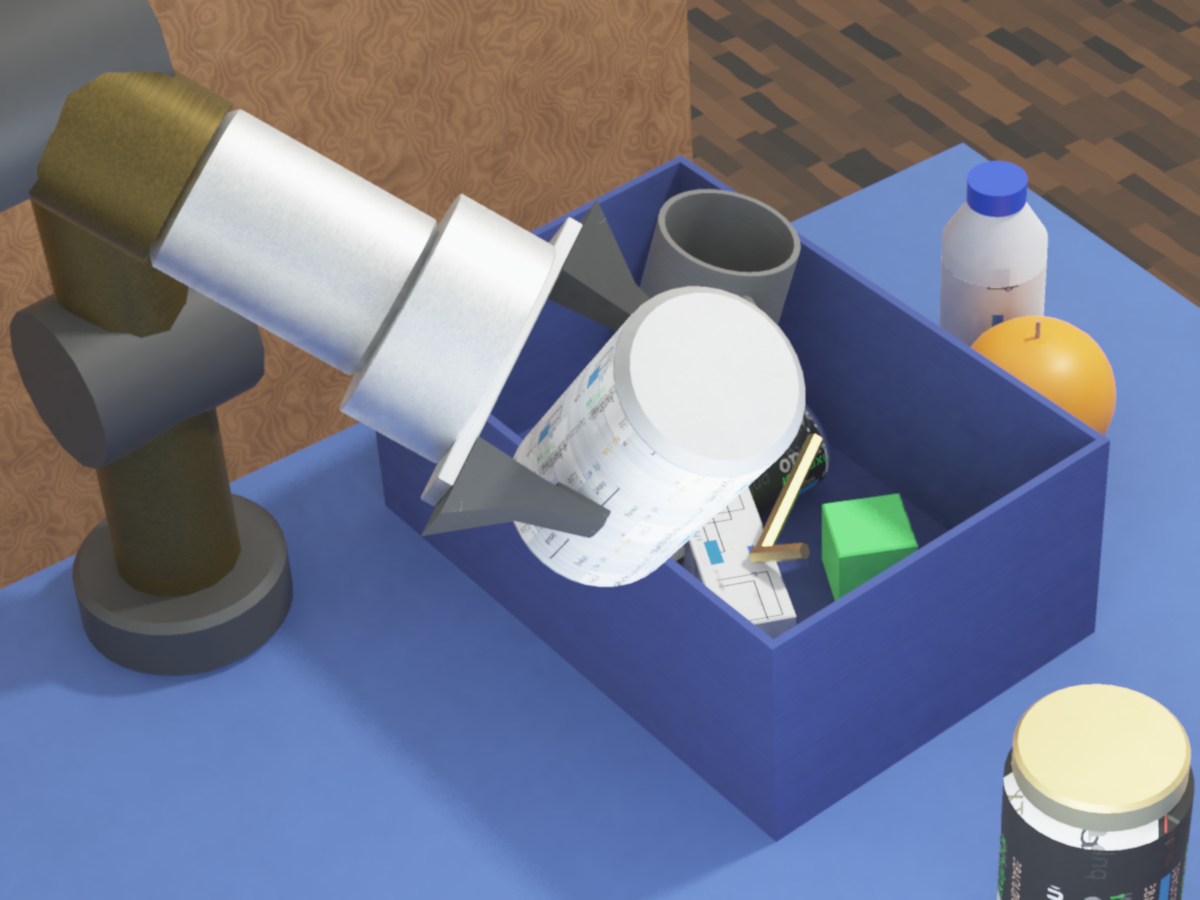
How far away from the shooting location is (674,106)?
6.481 feet

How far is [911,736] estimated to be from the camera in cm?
133.4

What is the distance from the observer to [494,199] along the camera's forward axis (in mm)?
1925

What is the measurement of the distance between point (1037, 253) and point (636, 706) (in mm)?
322

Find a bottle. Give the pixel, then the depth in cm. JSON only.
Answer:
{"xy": [992, 255], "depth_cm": 147.4}

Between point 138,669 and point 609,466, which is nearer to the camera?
point 609,466

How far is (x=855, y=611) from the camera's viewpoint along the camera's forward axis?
4.108 feet

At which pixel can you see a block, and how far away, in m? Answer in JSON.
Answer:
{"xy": [863, 540], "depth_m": 1.390}

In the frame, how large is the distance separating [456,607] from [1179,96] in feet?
5.831

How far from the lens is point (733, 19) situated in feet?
10.407

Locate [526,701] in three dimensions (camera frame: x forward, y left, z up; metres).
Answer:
(1.379, 0.034, -0.118)

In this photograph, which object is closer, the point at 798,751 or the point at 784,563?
the point at 798,751

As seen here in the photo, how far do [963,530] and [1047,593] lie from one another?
0.092 metres

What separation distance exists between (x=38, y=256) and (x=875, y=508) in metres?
0.585

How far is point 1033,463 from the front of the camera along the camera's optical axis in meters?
1.364

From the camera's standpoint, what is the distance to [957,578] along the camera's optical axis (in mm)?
1291

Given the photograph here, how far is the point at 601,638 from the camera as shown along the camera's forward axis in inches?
53.34

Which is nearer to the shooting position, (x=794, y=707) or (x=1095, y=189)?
(x=794, y=707)

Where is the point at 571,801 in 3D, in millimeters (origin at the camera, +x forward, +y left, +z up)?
(1330, 13, -159)
